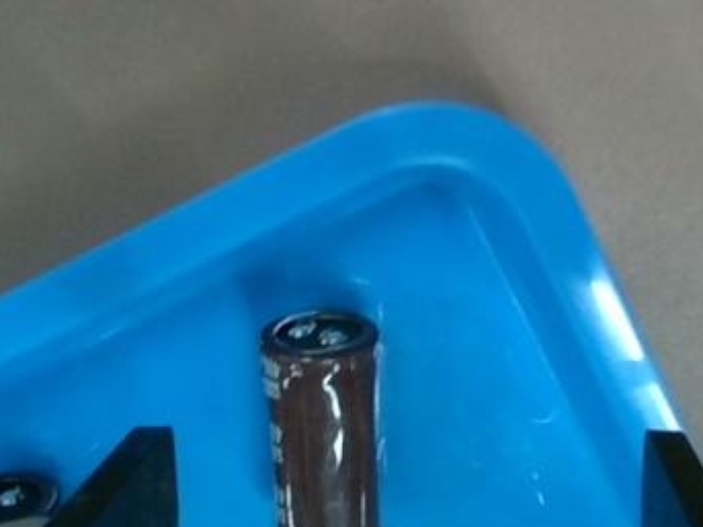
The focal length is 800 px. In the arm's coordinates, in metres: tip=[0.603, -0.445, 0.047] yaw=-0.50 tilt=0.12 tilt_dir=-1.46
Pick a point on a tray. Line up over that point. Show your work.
Tray: pixel (427, 220)
Spot straight below the gripper: (407, 369)
Error right in the picture: about 0.006 m
Error up in the picture: about 0.041 m
Picture right, in the arm's axes = (cos(yaw), sin(yaw)) = (cos(-0.50), sin(-0.50)) = (0.878, -0.479)
Picture up, in the arm's axes = (-sin(yaw), cos(yaw)) = (0.479, 0.878)
Move = error right * picture right + error up * picture up = 0.006 * (0.878, -0.479) + 0.041 * (0.479, 0.878) = (0.025, 0.033) m
Goal = tip + move = (0.603, -0.445) + (0.025, 0.033) = (0.628, -0.412) m
Distance to move = sqrt(0.025^2 + 0.033^2) = 0.041 m
Already lined up (within 0.02 m)? 0.041 >= 0.02, so no
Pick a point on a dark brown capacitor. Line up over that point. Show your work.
Dark brown capacitor: pixel (318, 357)
Spot straight below the gripper: (407, 369)
Error right in the picture: about -0.019 m
Error up in the picture: about 0.017 m
Picture right, in the arm's axes = (cos(yaw), sin(yaw)) = (cos(-0.50), sin(-0.50)) = (0.878, -0.479)
Picture up, in the arm's axes = (-sin(yaw), cos(yaw)) = (0.479, 0.878)
Move = error right * picture right + error up * picture up = -0.019 * (0.878, -0.479) + 0.017 * (0.479, 0.878) = (-0.009, 0.024) m
Goal = tip + move = (0.603, -0.445) + (-0.009, 0.024) = (0.594, -0.421) m
Distance to move = sqrt((-0.009)^2 + 0.024^2) = 0.026 m
Already lined up (within 0.02 m)? 0.026 >= 0.02, so no
